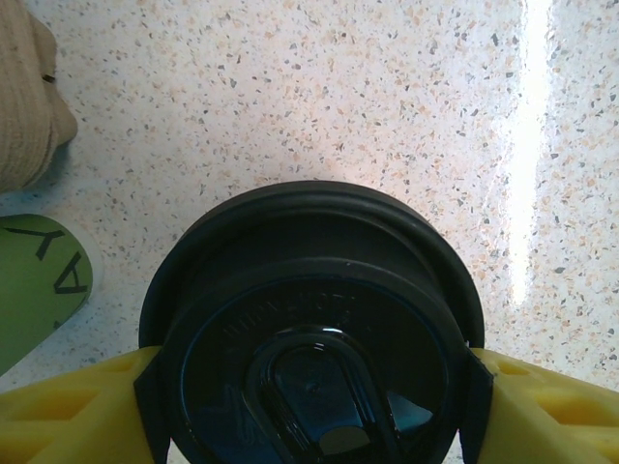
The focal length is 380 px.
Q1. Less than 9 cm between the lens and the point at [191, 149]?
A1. No.

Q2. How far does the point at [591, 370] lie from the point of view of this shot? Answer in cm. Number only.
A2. 21.5

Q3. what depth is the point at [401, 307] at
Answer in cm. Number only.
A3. 8.0

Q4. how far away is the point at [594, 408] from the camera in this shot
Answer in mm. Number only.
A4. 66

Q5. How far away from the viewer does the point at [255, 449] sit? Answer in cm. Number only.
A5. 9.0

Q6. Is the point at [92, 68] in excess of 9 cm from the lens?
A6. Yes.

